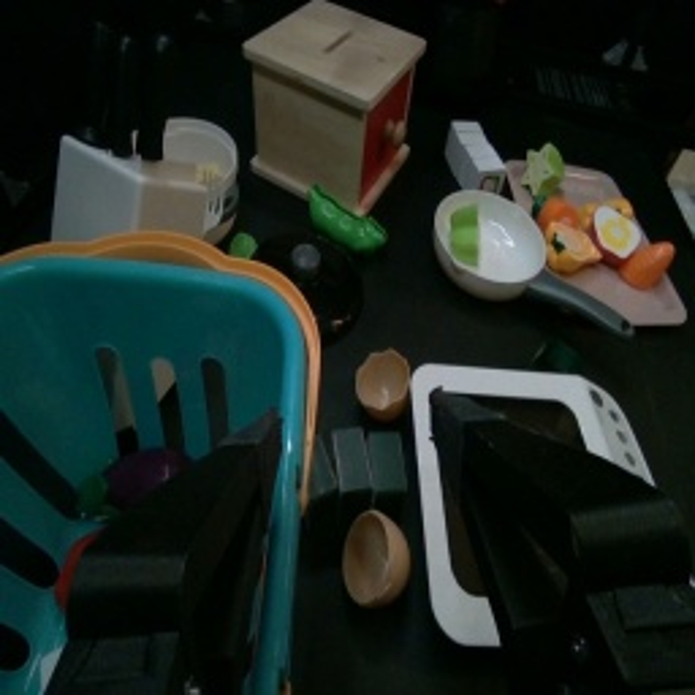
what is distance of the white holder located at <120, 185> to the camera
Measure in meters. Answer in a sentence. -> The white holder located at <120, 185> has a depth from the camera of 0.273 m.
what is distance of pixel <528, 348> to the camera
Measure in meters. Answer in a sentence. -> Pixel <528, 348> has a depth from the camera of 0.431 m.
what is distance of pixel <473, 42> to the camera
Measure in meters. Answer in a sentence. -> Pixel <473, 42> has a depth from the camera of 0.627 m.
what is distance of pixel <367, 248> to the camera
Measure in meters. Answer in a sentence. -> Pixel <367, 248> has a depth from the camera of 0.463 m.
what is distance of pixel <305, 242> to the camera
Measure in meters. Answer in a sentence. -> Pixel <305, 242> has a depth from the camera of 0.449 m.
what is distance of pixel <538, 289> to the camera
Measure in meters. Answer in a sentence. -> Pixel <538, 289> has a depth from the camera of 0.438 m.
